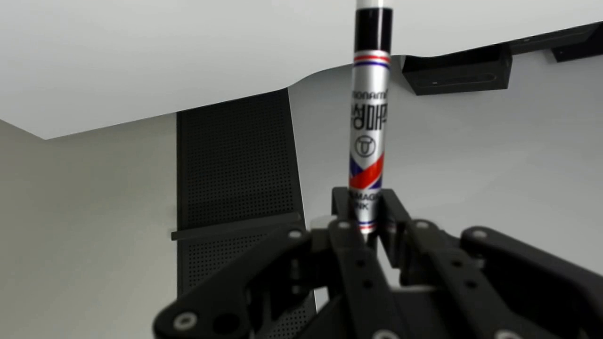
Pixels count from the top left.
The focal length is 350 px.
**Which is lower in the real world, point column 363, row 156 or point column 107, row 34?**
Point column 107, row 34 is lower.

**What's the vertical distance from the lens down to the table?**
It's 13.5 in up.

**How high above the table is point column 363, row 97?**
It's 10.6 in up.

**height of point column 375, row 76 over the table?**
It's 10.3 in up.

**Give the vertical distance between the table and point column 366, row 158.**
Its height is 11.5 in.

